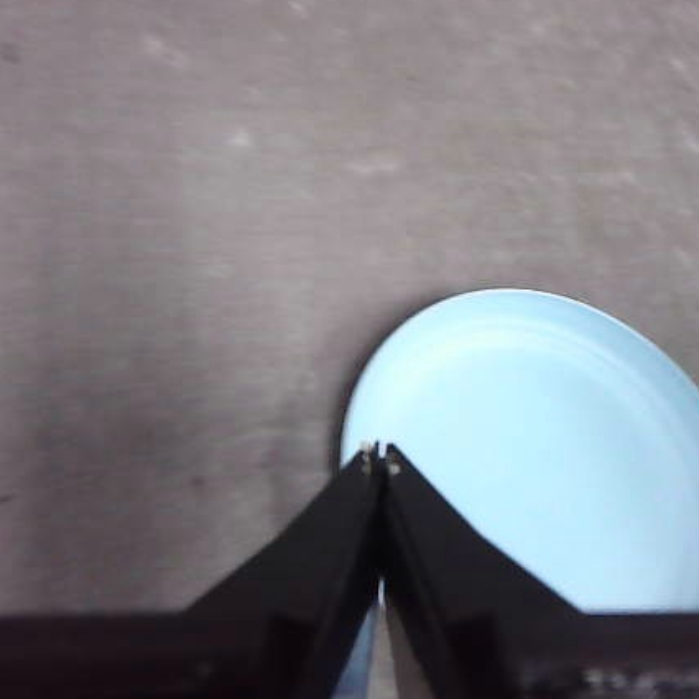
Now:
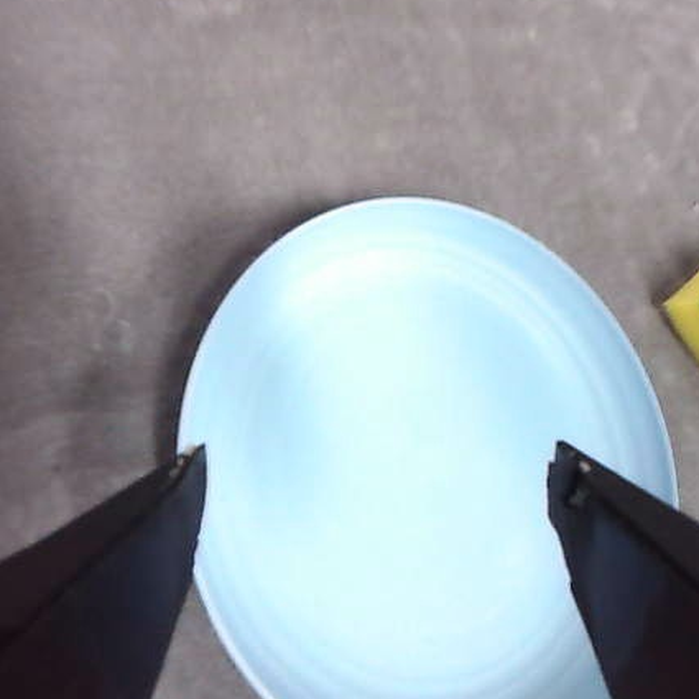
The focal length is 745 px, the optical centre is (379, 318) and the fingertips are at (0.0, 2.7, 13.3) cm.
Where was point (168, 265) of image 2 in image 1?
[339, 336]
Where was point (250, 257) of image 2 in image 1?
[392, 328]
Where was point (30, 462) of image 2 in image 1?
[246, 459]
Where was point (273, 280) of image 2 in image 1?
[410, 345]
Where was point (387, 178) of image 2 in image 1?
[502, 280]
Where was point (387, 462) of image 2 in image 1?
[499, 488]
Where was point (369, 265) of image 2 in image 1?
[484, 340]
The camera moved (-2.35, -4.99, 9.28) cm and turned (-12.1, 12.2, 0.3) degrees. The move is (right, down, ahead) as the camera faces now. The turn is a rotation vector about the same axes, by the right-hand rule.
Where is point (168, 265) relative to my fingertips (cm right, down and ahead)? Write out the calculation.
In image 1: (339, 336)
Lens distortion: small
Without the rotation = (339, 336) rotated by (12.1, -12.2, -0.3) degrees = (172, 175)
Parallax in y = 175 - 265 = -90 px
Pixels from centre = 175 - 318 = -143 px
Depth = (focal length · move down - pixels from centre · move ahead) / parallax = (745 · (-4.99) - (-143) · 9.28) / (-90) = (-3717.55 - (-1327.04)) / (-90) = -2390.51 / (-90) = 26.6 cm
Right of the camera = (x - centre x) · depth / focal length = (168 - 379) · 26.6 / 745 = -7.5 cm
Down from the camera = (y - centre y) · depth / focal length = (265 - 318) · 26.6 / 745 = -1.9 cm
From the fingertips = (right, down, depth) - fingertips = (-7.5, -1.9, 26.6) - (0.0, 2.7, 13.3) = (-7.5, -4.6, 13.3) cm
Between the fingers? no
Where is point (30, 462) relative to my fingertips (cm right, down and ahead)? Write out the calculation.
In image 1: (246, 459)
Lens distortion: small
Without the rotation = (246, 459) rotated by (12.1, -12.2, -0.3) degrees = (77, 304)
Parallax in y = 304 - 462 = -158 px
Pixels from centre = 304 - 318 = -14 px
Depth = (focal length · move down - pixels from centre · move ahead) / parallax = (745 · (-4.99) - (-14) · 9.28) / (-158) = (-3717.55 - (-129.92)) / (-158) = -3587.63 / (-158) = 22.7 cm
Right of the camera = (x - centre x) · depth / focal length = (30 - 379) · 22.7 / 745 = -10.6 cm
Down from the camera = (y - centre y) · depth / focal length = (462 - 318) · 22.7 / 745 = 4.4 cm
From the fingertips = (right, down, depth) - fingertips = (-10.6, 4.4, 22.7) - (0.0, 2.7, 13.3) = (-10.6, 1.7, 9.4) cm
Between the fingers? no
